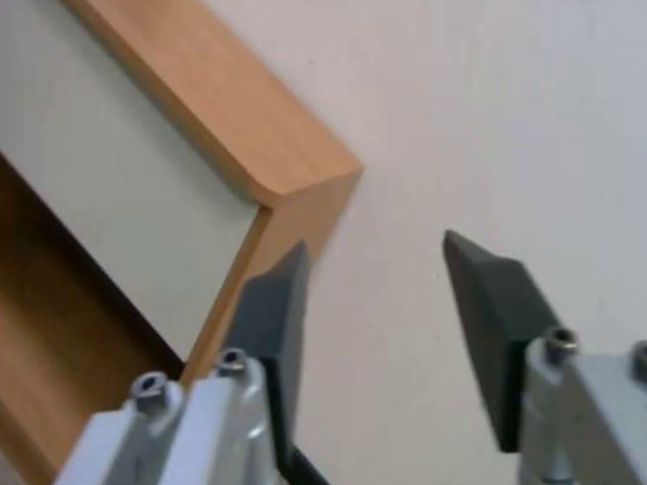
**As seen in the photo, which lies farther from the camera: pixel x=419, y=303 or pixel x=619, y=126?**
pixel x=419, y=303

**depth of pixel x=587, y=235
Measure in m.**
~0.584 m

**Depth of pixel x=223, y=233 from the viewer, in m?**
~0.397 m

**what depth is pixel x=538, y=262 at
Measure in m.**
~0.611 m

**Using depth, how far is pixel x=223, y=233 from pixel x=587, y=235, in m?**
~0.507 m

